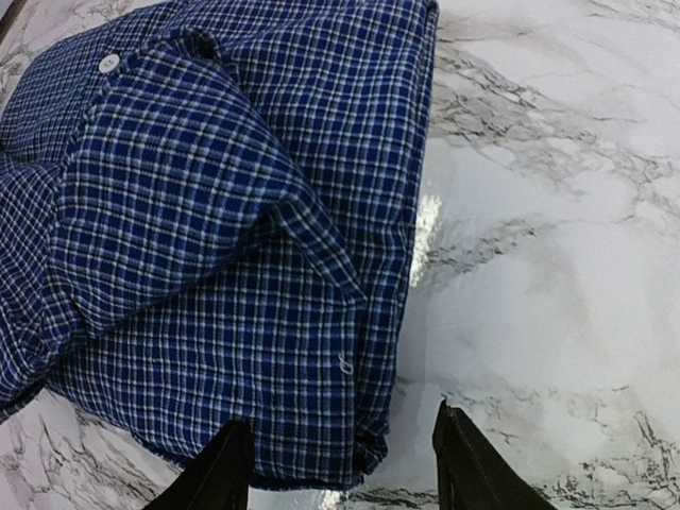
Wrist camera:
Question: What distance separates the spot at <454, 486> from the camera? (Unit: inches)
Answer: about 3.2 in

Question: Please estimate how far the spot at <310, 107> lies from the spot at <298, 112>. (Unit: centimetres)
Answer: about 0.5 cm

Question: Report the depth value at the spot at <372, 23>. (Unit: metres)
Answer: about 0.130 m

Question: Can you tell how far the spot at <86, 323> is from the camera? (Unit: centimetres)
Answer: about 10.8 cm

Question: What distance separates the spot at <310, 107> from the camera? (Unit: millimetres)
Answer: about 130 mm

